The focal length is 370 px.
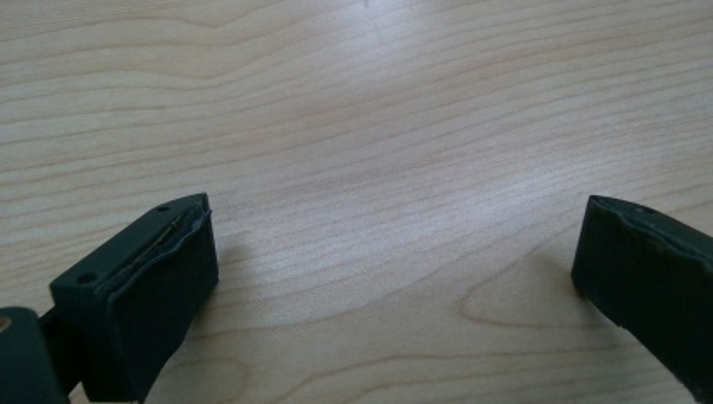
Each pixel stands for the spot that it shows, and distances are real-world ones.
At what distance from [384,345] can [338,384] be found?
0.015m

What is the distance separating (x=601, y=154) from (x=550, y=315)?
2.15 inches

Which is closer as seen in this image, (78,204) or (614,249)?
(614,249)

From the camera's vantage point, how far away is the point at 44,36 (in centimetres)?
13.8

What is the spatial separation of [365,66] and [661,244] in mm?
99

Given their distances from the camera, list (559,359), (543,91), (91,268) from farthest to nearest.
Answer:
(543,91) → (559,359) → (91,268)

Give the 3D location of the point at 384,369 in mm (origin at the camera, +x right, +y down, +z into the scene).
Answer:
(7, 42, 92)

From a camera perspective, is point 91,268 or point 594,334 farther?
point 594,334

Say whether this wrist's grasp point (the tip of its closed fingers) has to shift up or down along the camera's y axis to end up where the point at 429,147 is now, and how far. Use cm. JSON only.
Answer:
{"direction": "up", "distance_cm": 2.5}

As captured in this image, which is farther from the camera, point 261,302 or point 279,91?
point 279,91

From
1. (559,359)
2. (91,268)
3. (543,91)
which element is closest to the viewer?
(91,268)

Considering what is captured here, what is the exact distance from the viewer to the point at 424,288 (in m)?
0.099

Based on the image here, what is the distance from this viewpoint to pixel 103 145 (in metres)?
0.119

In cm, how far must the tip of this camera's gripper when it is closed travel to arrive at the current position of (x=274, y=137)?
4.6

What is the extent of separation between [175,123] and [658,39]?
0.564ft

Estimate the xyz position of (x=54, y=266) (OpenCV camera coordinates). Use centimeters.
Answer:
(-8.7, 1.9, 10.4)

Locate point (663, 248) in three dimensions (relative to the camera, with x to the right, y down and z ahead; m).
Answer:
(0.054, 0.008, 0.064)

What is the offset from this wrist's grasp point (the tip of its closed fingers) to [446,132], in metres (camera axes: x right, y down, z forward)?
(0.019, -0.030, 0.004)

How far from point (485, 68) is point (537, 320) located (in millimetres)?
84

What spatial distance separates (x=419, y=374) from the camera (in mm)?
91

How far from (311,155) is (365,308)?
0.163 feet

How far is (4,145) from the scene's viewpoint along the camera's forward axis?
4.71 inches

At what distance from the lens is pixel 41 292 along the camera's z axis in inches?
3.99

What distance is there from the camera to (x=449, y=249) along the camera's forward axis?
0.339ft

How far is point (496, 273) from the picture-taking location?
0.330ft

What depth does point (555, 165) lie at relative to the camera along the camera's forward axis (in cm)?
11.2

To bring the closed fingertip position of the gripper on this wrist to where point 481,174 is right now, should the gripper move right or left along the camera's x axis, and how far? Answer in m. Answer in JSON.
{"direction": "right", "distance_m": 0.029}
